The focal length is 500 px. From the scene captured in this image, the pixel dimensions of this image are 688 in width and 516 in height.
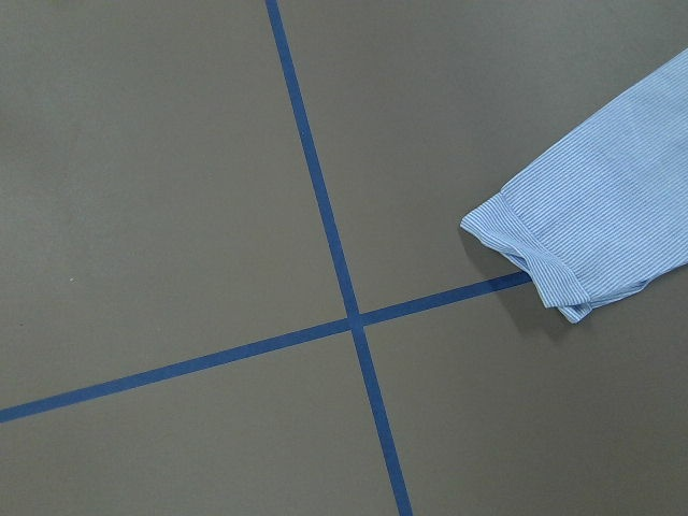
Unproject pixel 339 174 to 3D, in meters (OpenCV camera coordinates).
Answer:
(-0.004, -0.070, 0.408)

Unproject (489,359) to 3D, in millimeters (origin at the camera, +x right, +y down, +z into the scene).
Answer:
(110, 75, 378)

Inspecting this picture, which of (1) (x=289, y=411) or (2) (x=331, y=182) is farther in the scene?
(2) (x=331, y=182)

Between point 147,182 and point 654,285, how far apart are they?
410mm

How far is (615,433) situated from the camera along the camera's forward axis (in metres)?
0.365

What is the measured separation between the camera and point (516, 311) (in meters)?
0.383

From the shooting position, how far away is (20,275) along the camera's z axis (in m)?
0.411

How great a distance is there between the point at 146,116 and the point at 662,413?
46.9cm

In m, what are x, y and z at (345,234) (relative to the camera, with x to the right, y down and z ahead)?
(0.001, -0.021, 0.400)

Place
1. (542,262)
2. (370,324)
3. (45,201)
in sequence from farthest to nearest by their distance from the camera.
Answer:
(45,201), (370,324), (542,262)

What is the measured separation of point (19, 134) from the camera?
0.430 meters

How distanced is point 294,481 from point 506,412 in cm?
16.7

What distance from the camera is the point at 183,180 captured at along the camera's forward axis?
16.34 inches

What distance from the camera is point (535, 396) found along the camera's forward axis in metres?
0.372

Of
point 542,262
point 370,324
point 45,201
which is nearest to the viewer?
point 542,262

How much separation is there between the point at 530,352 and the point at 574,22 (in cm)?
27.6

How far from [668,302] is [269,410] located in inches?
12.34

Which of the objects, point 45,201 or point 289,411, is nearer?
point 289,411

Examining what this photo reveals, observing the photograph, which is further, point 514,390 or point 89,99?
point 89,99

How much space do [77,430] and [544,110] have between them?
0.450 metres

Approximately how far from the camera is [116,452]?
15.13 inches

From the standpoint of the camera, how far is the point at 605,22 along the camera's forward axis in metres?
0.415

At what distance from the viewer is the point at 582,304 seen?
14.76 inches
